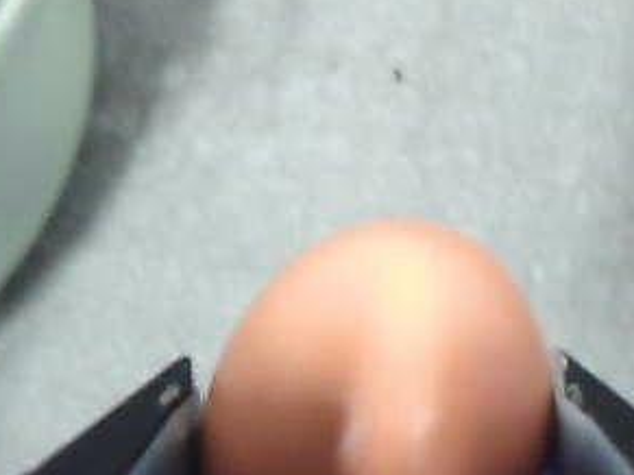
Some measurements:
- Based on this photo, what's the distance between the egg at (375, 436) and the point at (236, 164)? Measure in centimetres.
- 25.7 centimeters
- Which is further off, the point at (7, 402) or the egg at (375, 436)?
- the point at (7, 402)
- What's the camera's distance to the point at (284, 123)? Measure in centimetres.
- 35.0 centimeters
